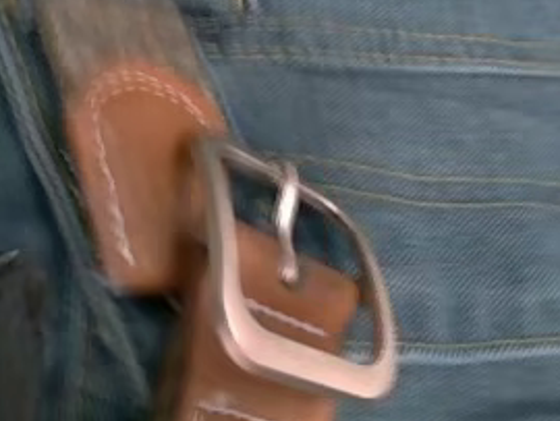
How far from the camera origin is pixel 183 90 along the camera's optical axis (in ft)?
0.446

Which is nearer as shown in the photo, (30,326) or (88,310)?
(30,326)

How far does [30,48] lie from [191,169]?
0.102 feet

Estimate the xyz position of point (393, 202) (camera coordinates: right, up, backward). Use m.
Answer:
(0.023, 0.002, -0.169)

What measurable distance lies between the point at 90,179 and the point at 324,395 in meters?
0.049

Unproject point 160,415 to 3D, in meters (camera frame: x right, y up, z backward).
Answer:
(-0.018, -0.031, -0.119)

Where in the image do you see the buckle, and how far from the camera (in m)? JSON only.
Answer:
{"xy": [289, 283], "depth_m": 0.130}

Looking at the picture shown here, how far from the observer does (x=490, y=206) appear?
0.185 m

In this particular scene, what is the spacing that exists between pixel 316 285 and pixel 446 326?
0.044 meters

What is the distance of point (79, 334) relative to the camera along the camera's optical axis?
0.395 ft

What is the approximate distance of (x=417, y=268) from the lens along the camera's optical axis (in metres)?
0.167

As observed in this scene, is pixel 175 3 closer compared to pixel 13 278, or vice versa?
pixel 13 278

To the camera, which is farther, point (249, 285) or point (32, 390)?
point (249, 285)

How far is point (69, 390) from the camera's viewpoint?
0.118m

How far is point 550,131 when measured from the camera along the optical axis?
0.207 meters

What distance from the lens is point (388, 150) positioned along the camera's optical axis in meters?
0.173

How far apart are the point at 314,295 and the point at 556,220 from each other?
0.088m

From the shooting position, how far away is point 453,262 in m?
0.173
